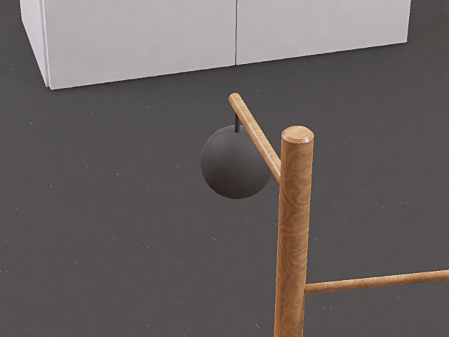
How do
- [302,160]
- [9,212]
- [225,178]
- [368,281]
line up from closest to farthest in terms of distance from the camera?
[302,160] → [368,281] → [225,178] → [9,212]

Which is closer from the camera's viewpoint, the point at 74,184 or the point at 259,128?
the point at 259,128

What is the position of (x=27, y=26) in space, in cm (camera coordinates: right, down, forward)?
(-27.8, -20.1, 166.9)

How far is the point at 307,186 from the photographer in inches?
29.70

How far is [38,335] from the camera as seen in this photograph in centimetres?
113.8

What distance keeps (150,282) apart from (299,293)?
0.429 meters

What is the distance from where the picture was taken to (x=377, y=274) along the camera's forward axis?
122.3cm

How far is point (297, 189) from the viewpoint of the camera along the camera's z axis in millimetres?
752

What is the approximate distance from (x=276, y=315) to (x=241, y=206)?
516 mm

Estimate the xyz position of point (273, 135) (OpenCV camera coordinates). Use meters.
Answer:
(0.061, -0.040, 1.457)

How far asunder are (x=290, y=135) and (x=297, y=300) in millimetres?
127

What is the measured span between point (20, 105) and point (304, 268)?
805mm

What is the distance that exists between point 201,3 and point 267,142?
764mm

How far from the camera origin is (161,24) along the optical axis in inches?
60.80

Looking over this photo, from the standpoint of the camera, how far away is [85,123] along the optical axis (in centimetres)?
148.0

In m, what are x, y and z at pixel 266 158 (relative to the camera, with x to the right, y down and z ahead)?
(0.029, -0.007, 0.798)

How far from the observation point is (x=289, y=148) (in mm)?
737

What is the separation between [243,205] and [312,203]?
0.255ft

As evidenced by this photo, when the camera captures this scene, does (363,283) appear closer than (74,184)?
Yes

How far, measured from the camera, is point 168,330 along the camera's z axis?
3.758 feet

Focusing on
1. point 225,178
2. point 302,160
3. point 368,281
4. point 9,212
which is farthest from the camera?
point 9,212

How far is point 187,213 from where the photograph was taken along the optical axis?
4.312 feet
